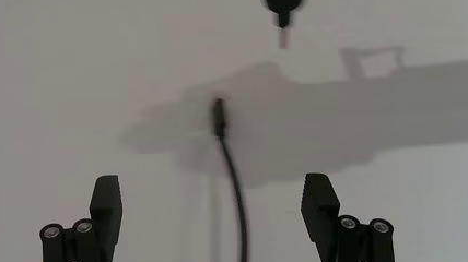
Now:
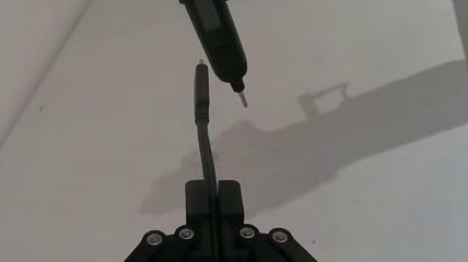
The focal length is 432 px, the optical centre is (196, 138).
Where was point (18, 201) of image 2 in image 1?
[32, 97]
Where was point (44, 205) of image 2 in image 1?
[61, 110]
